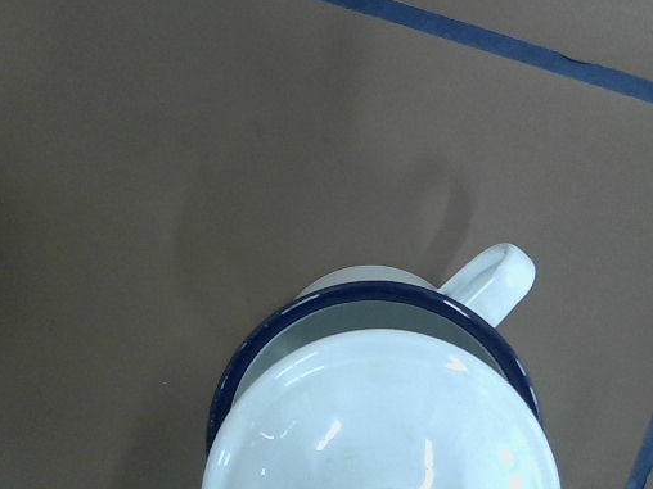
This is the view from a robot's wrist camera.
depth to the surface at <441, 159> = 28 cm
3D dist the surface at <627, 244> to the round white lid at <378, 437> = 19 cm
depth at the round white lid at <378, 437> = 14 cm
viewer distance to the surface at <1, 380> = 30 cm
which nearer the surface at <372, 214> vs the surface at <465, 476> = the surface at <465, 476>
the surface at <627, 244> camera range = 28 cm
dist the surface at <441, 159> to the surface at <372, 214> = 4 cm
